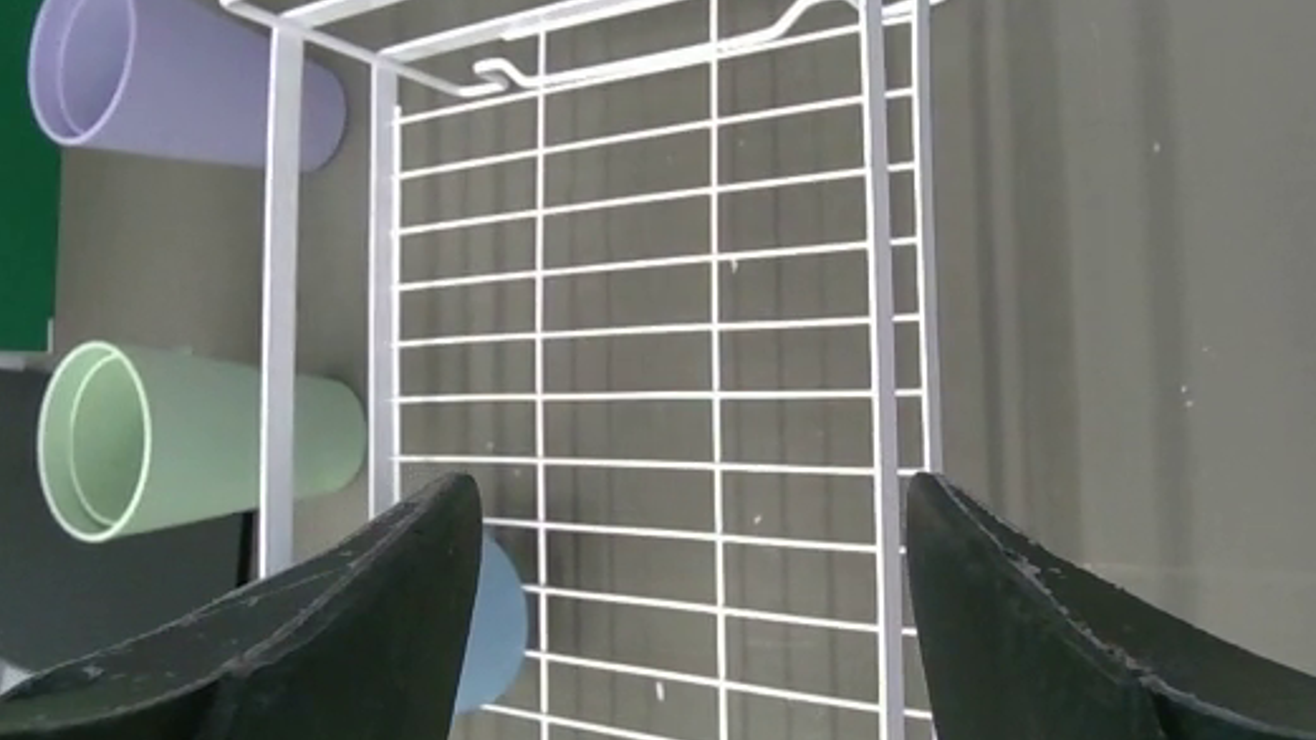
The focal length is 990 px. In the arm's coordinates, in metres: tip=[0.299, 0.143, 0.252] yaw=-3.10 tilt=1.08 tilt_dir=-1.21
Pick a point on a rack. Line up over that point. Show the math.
Rack: pixel (668, 377)
Going straight down, the gripper lands at: (1036, 486)
Gap right in the picture ≈ -0.155 m
Gap up in the picture ≈ 0.046 m
Picture right, in the arm's axes = (cos(yaw), sin(yaw)) = (cos(-3.10), sin(-3.10)) = (-0.999, -0.042)
Picture up, in the arm's axes = (-sin(yaw), cos(yaw)) = (0.042, -0.999)
Move = gap right × picture right + gap up × picture up = -0.155 × (-0.999, -0.042) + 0.046 × (0.042, -0.999) = (0.157, -0.039) m
Target = tip + move = (0.299, 0.143) + (0.157, -0.039) = (0.456, 0.104) m
Length of the move = √(0.157² + (-0.039)²) = 0.162 m
Lined up to begin with (within 0.02 m)? 0.162 ≥ 0.02, so no
